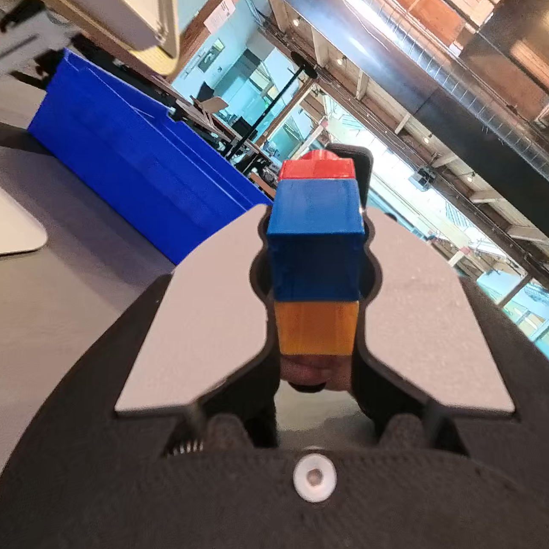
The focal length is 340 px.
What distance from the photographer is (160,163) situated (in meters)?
0.369

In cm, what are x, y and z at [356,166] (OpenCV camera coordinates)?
(7.1, -9.2, 27.6)

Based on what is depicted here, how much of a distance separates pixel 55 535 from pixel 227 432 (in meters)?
0.023

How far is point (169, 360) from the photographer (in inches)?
2.97

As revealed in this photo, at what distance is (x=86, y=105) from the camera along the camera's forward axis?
1.236 ft

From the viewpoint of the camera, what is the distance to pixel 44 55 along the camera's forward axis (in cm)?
229.3

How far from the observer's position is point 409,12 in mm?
3320

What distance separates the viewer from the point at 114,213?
1.315 ft

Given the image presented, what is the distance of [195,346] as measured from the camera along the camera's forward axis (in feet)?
0.254

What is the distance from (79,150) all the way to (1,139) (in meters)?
0.062

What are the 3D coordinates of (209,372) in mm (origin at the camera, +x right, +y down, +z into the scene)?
(-12, 18, 72)

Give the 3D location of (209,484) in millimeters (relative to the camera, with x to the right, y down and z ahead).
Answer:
(-8, 29, 53)

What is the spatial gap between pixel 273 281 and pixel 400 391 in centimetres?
6.6

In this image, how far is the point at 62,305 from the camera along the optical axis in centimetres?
25.1

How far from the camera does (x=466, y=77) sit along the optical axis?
3.148 m
